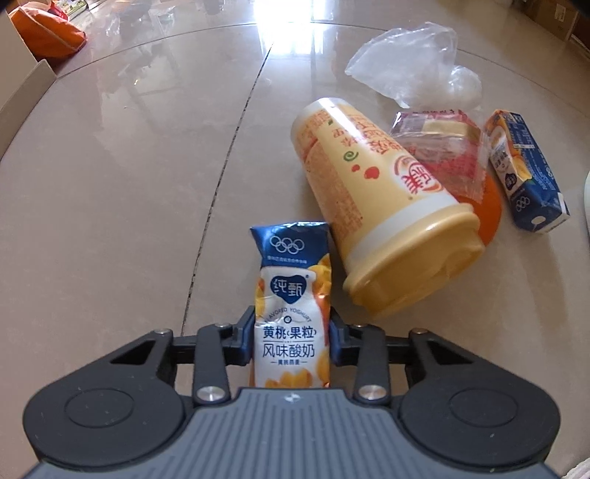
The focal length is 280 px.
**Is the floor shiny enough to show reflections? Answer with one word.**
Yes

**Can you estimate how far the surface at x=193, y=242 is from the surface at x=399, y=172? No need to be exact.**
6 in

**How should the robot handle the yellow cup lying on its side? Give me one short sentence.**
Grip it gently around its side so the thin wall doesn't get crushed.

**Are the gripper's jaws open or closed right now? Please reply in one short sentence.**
The jaws are partly open, with the carton between them.

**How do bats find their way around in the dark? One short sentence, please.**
Many bats use echolocation, making high-pitched calls and listening for the echoes.

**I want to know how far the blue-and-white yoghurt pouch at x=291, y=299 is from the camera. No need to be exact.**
5 in

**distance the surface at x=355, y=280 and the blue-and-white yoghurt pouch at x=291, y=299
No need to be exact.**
1 in

